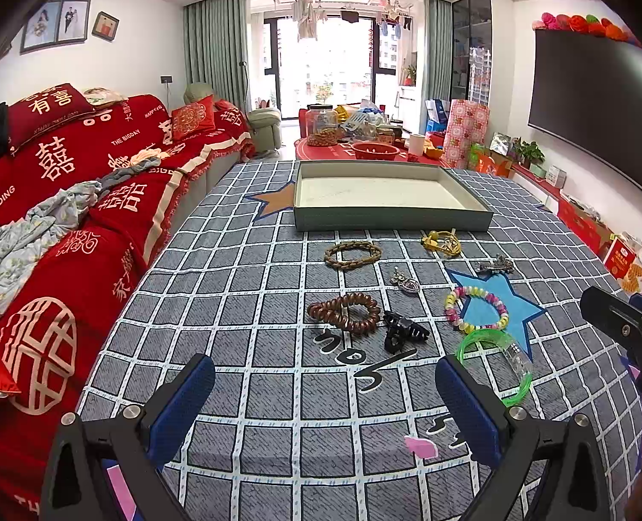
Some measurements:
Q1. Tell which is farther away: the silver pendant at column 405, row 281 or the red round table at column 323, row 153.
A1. the red round table

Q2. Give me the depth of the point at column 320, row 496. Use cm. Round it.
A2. 11 centimeters

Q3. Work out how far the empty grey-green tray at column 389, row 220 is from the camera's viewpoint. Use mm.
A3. 330 millimeters

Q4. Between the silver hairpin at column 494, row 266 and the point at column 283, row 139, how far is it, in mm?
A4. 3536 millimeters

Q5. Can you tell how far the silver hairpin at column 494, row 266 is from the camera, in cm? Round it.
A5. 27 centimeters

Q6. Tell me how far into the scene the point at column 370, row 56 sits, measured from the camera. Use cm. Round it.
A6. 358 centimeters

